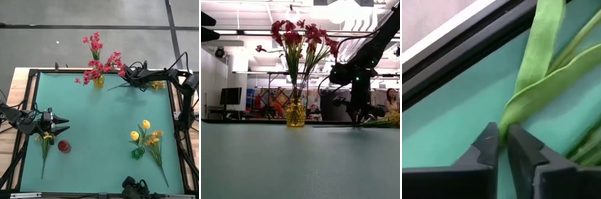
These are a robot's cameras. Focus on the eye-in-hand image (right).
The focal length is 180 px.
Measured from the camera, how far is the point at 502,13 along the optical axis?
0.117 meters

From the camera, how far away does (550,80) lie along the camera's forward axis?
0.105 metres

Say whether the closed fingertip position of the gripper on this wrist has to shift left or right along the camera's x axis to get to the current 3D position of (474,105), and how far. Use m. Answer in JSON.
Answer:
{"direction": "left", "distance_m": 0.021}

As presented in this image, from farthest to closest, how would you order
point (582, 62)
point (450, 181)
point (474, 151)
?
point (582, 62) > point (474, 151) > point (450, 181)

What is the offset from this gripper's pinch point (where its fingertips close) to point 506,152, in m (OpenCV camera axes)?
(0.000, 0.014, 0.000)

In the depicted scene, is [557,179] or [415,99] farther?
[415,99]

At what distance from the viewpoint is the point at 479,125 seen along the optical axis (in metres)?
0.116

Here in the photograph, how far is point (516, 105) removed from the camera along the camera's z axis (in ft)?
0.349

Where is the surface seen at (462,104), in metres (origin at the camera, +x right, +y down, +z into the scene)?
(-0.027, 0.004, 0.121)

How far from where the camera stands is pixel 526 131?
91 mm

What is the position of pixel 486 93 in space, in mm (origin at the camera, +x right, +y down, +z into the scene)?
(-10, -4, 119)

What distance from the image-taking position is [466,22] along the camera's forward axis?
11.8 centimetres

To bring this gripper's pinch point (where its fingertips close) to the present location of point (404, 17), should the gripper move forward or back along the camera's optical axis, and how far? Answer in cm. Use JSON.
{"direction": "forward", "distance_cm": 118.6}

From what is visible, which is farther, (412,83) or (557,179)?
(412,83)

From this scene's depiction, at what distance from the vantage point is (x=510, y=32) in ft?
0.392

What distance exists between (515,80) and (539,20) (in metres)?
0.039

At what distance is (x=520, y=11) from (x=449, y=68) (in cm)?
5.9

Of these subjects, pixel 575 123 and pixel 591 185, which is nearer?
pixel 591 185

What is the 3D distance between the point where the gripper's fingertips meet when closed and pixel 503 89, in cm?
2.7

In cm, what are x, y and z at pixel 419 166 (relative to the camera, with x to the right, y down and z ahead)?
(-5.6, 4.6, 11.8)

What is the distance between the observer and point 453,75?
0.124 m

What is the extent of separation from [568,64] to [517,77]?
31mm

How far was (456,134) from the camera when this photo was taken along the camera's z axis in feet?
0.387

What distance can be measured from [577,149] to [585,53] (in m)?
0.054

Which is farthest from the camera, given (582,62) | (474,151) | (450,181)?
(582,62)

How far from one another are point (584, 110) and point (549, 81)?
2.7cm

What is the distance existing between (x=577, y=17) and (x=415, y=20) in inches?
56.88
